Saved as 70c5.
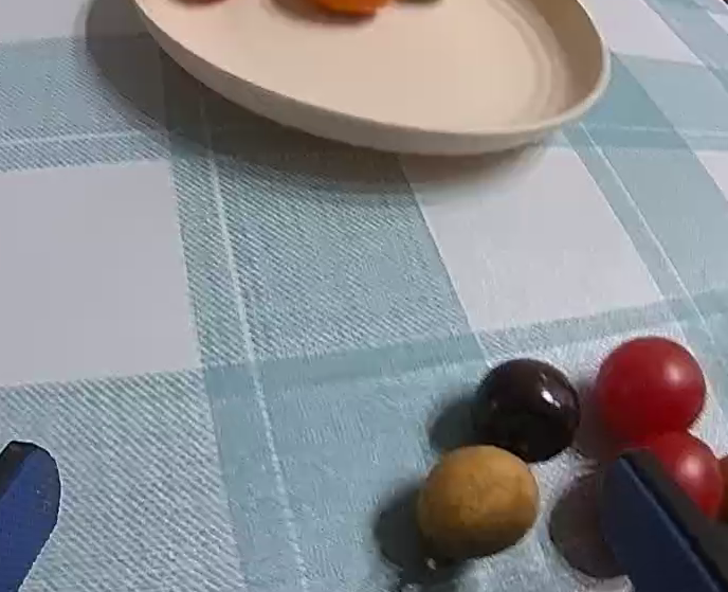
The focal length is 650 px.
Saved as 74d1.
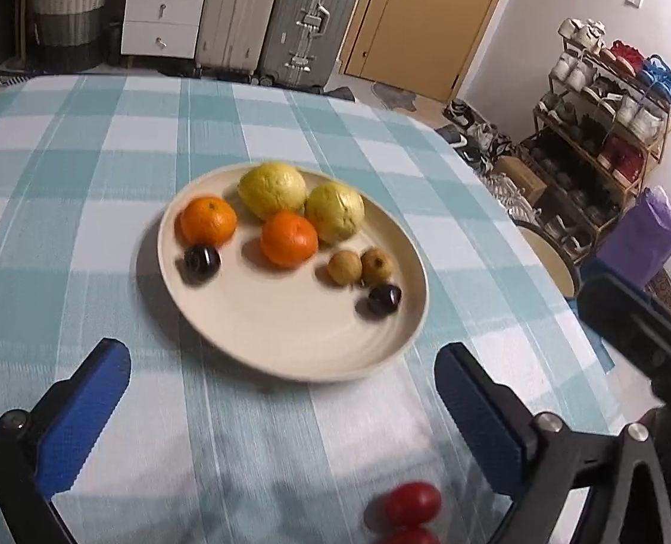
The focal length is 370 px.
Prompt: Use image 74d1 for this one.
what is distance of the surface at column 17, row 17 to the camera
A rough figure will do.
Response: 39 in.

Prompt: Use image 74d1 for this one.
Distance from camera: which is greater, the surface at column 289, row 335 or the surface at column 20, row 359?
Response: The surface at column 289, row 335.

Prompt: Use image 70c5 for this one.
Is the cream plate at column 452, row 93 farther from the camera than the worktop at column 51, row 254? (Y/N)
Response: Y.

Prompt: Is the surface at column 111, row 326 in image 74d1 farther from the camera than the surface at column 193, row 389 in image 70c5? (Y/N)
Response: Y.

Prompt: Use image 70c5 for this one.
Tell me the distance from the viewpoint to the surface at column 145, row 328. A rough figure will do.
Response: 7 in.

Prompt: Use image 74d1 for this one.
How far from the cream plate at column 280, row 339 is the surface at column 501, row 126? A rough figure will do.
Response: 109 in.

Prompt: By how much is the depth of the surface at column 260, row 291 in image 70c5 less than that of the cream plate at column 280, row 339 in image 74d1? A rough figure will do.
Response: 3 in.

